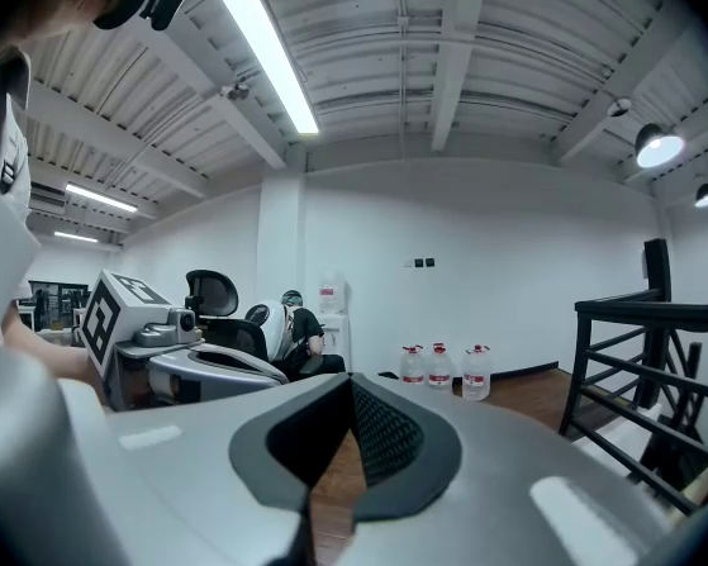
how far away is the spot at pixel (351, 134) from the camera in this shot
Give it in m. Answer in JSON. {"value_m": 2.00}
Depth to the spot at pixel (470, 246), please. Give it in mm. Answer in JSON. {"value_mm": 1876}
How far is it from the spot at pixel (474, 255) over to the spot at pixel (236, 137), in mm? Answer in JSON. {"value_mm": 3128}
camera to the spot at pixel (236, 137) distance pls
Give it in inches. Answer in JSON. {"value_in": 69}
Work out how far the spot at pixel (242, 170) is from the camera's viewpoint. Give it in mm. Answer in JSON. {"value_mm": 2372}
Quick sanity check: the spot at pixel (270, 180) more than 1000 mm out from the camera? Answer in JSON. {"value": true}
